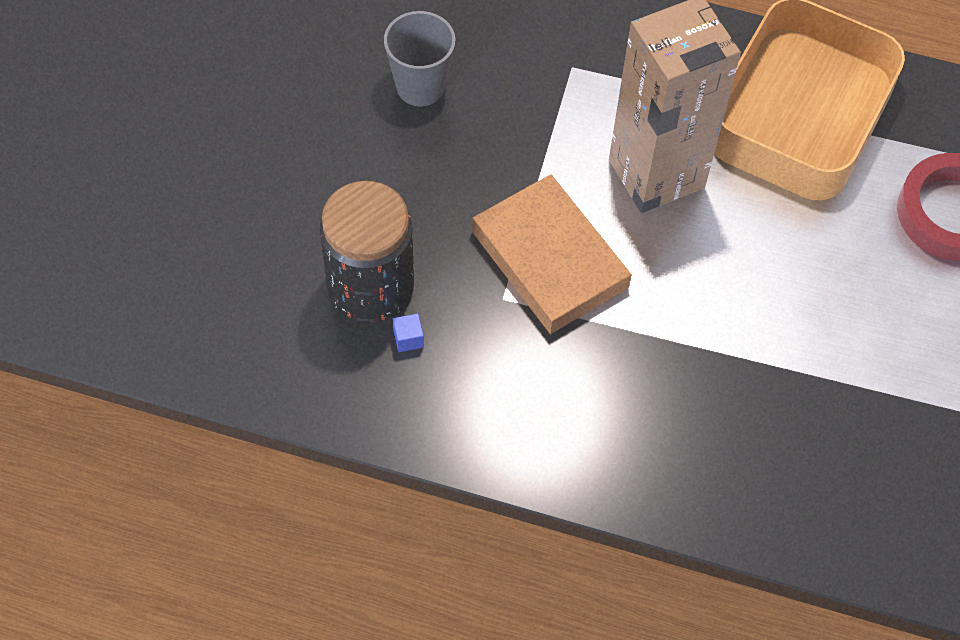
Q1. What distance separates the jar seen at column 367, row 251 from the camera in metres?
A1. About 1.40 meters.

Q2. how far is it the bin seen at column 807, row 98 to the jar seen at column 367, row 251
I need it in metres.
A2. It's about 0.51 meters.

Q3. I'd like the distance from the camera to the box seen at column 672, row 102. I need it in metres.
A3. The depth is 1.41 meters.

Q4. How far off is the spot at column 516, row 195 from whoever took this picture in metres?
A4. I'd estimate 1.54 meters.

Q5. Which has the larger depth value, the spot at column 839, row 8 or the bin seen at column 807, row 98?
A5. The spot at column 839, row 8 is the more distant one.

